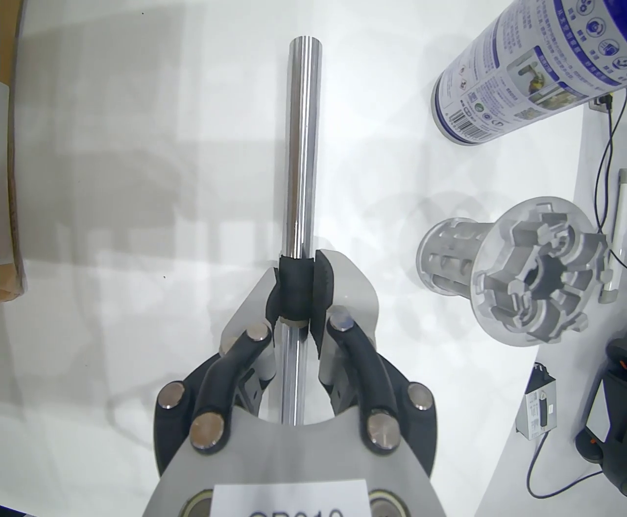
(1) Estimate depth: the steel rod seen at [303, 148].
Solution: Somewhere near 12.6 cm.
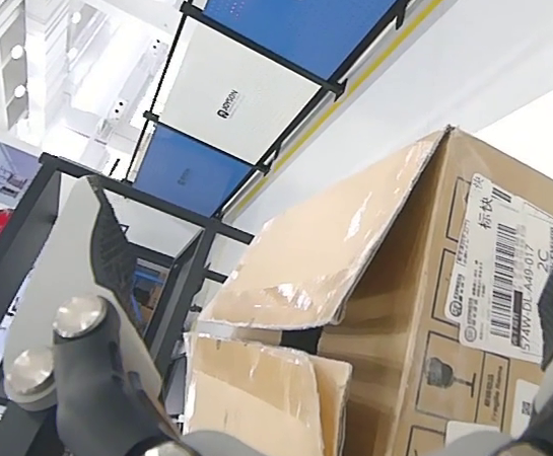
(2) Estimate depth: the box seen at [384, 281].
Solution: Somewhere near 25.6 cm.
